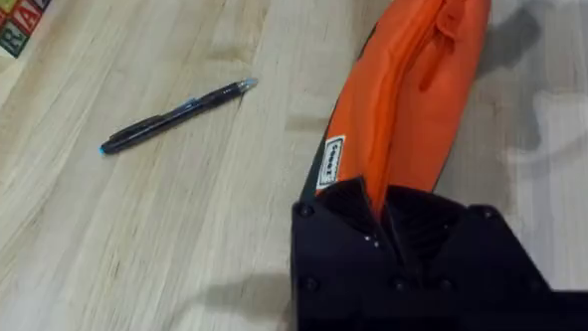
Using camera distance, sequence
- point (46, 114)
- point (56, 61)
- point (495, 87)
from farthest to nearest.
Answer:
point (56, 61) → point (46, 114) → point (495, 87)

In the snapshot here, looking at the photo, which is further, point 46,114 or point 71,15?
point 71,15

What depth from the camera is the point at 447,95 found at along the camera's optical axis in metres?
0.24

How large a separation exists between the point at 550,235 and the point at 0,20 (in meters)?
0.50

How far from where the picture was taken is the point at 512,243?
119 mm

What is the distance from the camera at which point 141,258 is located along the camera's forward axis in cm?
27.0

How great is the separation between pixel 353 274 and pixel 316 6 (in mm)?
314

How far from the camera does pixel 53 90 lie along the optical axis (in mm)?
341

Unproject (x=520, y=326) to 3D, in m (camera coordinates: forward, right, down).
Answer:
(0.089, 0.055, 0.039)

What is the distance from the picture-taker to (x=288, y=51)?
0.34 m

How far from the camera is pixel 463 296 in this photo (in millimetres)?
101

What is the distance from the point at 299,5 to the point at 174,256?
26.5 cm

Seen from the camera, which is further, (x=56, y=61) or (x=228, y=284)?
(x=56, y=61)

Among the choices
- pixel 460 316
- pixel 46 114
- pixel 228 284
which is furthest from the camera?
pixel 46 114

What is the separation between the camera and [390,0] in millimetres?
356

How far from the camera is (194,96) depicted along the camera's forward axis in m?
0.33

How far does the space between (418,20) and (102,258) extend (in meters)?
0.28

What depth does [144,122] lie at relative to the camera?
311 millimetres

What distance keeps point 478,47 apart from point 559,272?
162mm

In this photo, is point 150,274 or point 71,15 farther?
point 71,15

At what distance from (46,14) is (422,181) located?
0.42 m

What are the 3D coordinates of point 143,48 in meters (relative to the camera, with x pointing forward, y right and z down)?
(0.355, -0.149, -0.116)

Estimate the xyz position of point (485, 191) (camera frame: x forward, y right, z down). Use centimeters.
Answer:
(27.4, 14.2, 1.9)
